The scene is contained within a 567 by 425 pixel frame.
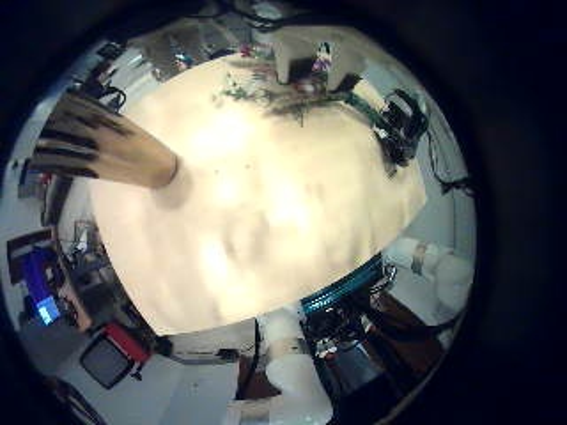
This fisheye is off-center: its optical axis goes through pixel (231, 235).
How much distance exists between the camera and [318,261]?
267mm

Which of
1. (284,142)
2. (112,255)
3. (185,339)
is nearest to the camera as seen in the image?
(284,142)

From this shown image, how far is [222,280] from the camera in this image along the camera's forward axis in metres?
0.298

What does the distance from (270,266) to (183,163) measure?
301mm

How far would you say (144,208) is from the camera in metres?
0.293

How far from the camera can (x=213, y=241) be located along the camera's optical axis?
286 millimetres

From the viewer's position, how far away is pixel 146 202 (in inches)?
11.44

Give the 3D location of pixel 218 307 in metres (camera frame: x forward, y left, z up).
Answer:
(0.311, 0.034, -0.182)

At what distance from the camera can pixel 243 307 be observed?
0.996ft

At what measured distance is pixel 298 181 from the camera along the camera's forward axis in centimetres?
24.7

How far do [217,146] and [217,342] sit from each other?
174.7cm

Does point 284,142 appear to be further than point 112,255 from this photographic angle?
No

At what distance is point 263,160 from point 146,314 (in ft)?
1.825

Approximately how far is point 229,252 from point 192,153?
23.8 centimetres

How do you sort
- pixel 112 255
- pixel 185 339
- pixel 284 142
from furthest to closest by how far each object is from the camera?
pixel 185 339
pixel 112 255
pixel 284 142

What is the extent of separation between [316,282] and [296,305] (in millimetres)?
97

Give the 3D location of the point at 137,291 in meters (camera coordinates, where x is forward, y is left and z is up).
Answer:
(0.339, 0.295, -0.173)

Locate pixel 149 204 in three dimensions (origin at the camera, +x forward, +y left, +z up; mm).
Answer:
(290, 203, 77)

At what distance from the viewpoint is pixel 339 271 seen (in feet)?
0.867

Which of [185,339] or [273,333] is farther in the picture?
[185,339]

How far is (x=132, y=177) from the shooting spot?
17.2 cm

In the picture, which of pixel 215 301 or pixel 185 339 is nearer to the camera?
pixel 215 301

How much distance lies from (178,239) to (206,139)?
0.787 feet
